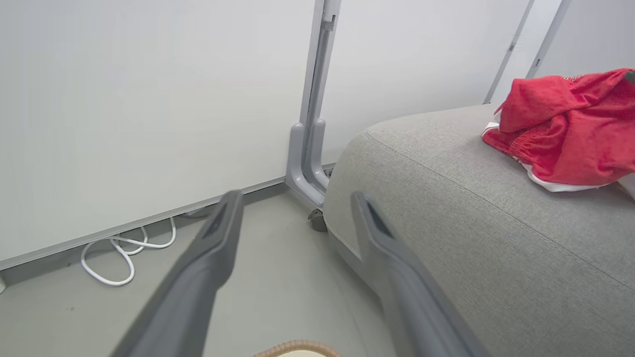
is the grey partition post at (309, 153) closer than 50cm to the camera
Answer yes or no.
no
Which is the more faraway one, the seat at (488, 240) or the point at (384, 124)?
the point at (384, 124)
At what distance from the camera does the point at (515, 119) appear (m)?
0.407m
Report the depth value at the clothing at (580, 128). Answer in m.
0.348m
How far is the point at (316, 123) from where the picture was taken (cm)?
80.5cm
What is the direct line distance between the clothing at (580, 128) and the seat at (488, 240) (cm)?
17.8cm
